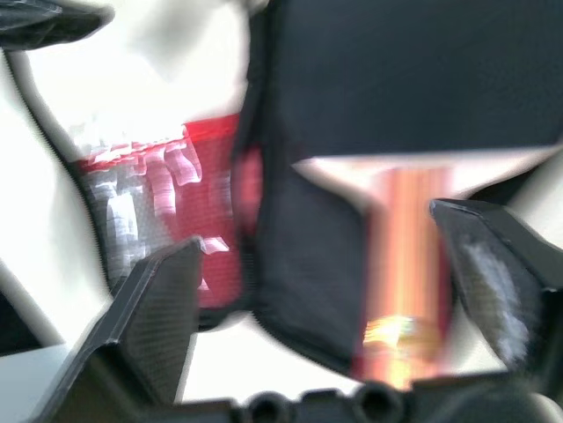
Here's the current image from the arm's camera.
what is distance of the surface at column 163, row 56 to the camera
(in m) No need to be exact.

about 0.24 metres

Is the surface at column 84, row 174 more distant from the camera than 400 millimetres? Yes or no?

no

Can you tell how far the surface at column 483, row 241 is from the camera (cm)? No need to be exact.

about 8 centimetres

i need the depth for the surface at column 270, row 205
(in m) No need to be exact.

about 0.20 metres

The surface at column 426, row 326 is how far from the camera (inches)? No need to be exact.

about 5 inches

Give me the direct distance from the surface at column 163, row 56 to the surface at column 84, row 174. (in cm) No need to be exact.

about 10 centimetres

